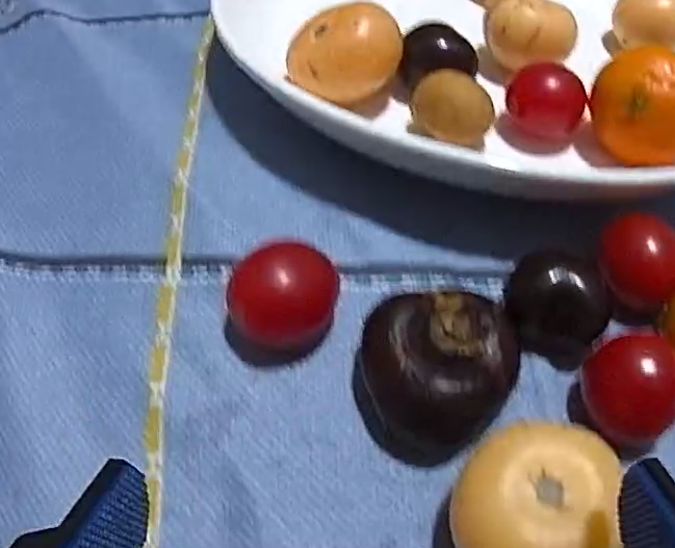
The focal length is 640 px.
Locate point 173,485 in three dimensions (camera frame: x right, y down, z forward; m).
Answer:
(-0.043, 0.054, 0.157)

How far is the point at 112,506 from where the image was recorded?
0.329 ft

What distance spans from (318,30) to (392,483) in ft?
0.513

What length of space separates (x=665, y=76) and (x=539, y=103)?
0.155 feet

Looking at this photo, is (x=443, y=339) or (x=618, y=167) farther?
(x=618, y=167)

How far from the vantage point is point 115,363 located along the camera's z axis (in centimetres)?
17.9

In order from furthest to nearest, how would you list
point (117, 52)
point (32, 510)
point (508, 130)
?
point (117, 52) → point (508, 130) → point (32, 510)

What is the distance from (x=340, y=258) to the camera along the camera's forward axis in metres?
0.202

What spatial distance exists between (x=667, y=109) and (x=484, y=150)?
0.223 ft

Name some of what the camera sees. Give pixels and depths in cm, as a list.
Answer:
- white plate (265, 27): 26.2 cm
- pale yellow fruit (537, 512): 12.1 cm
- blue cloth (57, 152): 23.5 cm

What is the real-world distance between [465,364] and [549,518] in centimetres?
4.7

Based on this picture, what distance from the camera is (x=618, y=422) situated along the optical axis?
151 millimetres

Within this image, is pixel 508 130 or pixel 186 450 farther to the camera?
pixel 508 130

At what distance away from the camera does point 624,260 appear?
17.9 cm

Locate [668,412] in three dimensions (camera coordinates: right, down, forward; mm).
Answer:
(86, 36, 148)

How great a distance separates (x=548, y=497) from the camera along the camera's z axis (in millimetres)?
124

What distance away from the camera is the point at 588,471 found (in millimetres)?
129

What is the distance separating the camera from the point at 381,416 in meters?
0.157
